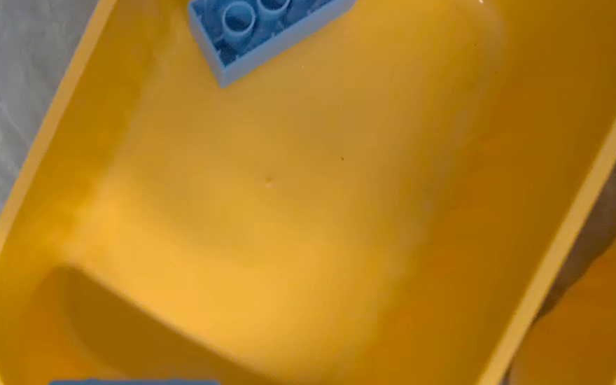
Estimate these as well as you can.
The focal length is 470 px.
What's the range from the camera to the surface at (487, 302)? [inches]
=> The depth is 7.0 in.
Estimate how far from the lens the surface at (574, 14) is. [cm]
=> Roughly 21.5 cm from the viewpoint.
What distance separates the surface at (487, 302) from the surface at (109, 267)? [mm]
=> About 143 mm apart.
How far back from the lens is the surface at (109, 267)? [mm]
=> The depth is 197 mm.
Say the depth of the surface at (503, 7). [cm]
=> About 24.1 cm from the camera.
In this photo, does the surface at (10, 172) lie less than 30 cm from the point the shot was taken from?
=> Yep.
